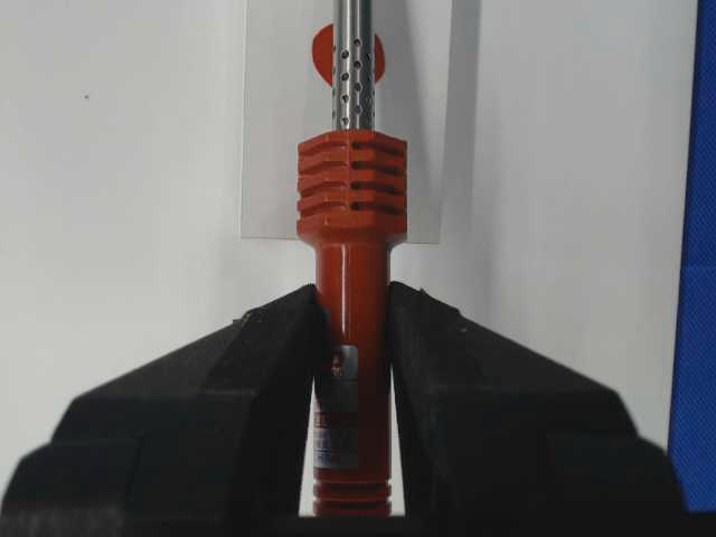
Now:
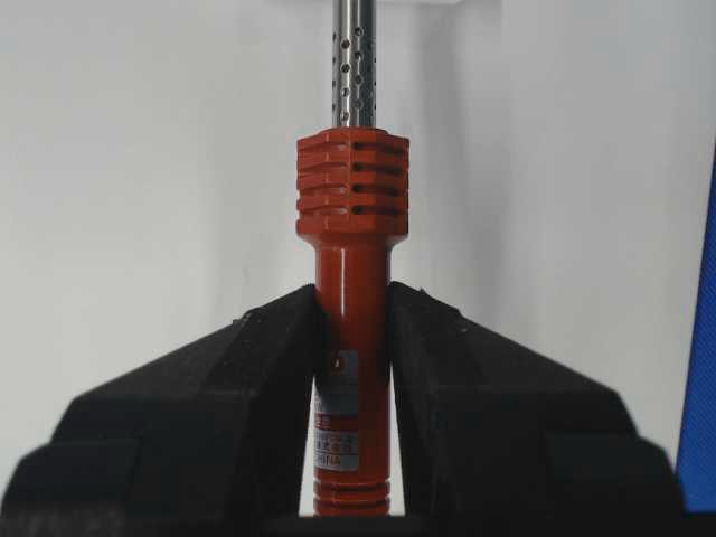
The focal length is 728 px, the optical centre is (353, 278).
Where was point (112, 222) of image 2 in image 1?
hidden
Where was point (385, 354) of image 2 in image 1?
moved
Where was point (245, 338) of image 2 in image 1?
on the gripper
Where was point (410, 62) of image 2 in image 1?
hidden
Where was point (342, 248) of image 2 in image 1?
moved
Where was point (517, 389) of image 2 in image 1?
on the gripper
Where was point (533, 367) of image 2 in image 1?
on the gripper
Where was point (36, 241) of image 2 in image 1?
hidden
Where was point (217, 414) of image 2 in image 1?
on the gripper
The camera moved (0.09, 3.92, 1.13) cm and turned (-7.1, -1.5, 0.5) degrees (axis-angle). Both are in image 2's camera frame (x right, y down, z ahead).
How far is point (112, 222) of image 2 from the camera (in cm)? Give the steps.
Match in image 1: hidden, so can't triangulate
Depth by eye ≈ 20.4 cm
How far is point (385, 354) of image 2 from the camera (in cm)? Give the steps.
Match in image 1: it moved, so can't triangulate
Depth by eye ≈ 15.2 cm
